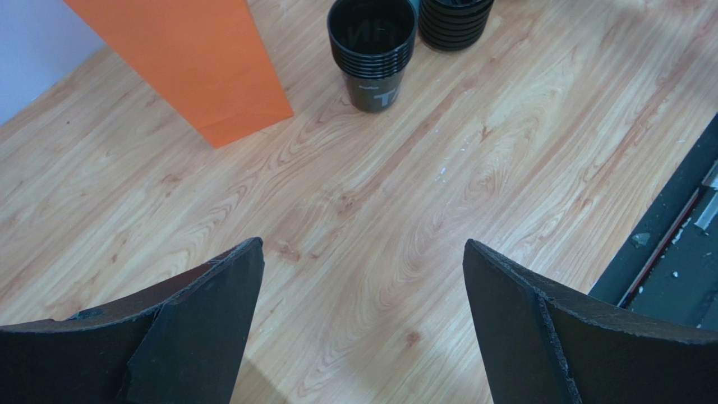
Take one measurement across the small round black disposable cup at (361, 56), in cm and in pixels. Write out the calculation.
Physical size ≈ 8.1 cm
Endpoints: (333, 56), (411, 56)
Apparent size = 411 − 333 = 78 px
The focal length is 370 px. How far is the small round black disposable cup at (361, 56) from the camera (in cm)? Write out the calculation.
Distance = focal length × physical size ÷ apparent size = 370 × 8.1 ÷ 78 = 38.4 cm
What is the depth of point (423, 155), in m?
0.46
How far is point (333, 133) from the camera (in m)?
0.47
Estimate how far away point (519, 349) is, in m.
0.10
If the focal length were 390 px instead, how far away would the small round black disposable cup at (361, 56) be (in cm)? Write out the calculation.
Distance = focal length × physical size ÷ apparent size = 390 × 8.1 ÷ 78 = 40.5 cm
